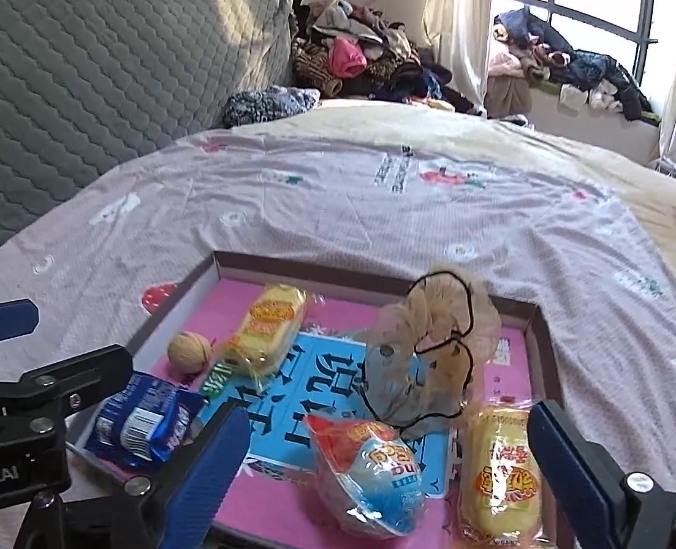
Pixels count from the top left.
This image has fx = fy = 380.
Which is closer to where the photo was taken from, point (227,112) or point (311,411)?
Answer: Point (311,411)
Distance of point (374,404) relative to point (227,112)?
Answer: About 43.5 inches
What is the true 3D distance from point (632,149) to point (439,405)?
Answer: About 112.2 inches
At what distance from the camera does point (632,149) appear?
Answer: About 77.9 inches
